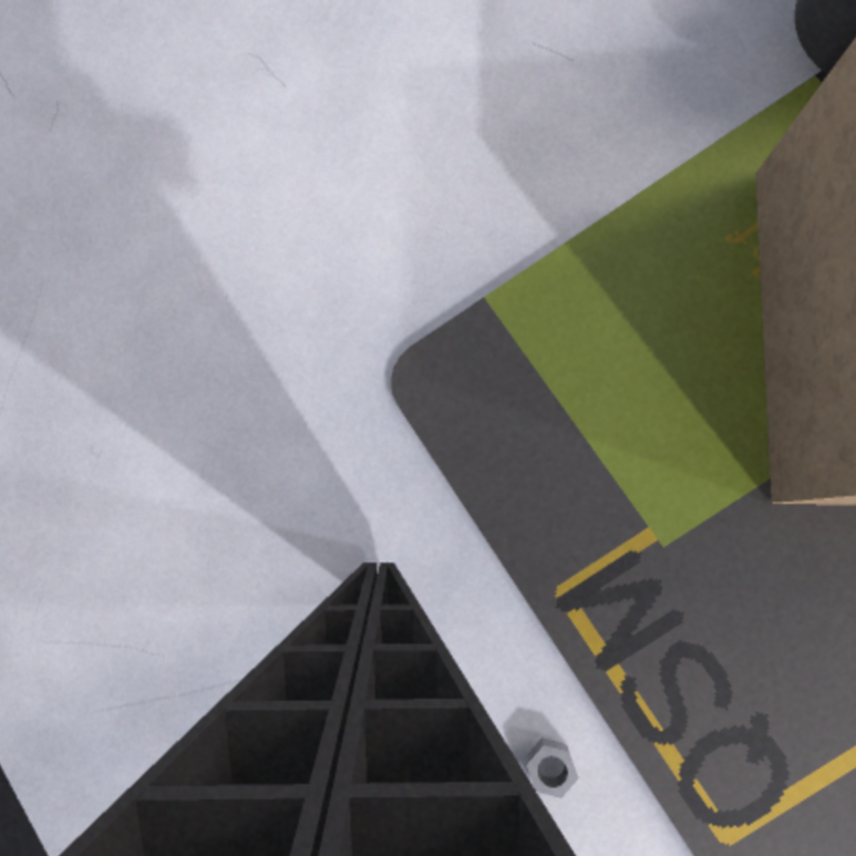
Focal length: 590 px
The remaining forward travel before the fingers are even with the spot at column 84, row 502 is 2.1 centimetres.
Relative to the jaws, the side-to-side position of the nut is 3.7 centimetres to the right.
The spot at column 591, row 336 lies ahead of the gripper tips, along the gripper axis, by 1.8 centimetres.
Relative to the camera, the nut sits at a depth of 12.7 centimetres.
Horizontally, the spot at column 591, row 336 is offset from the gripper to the right.
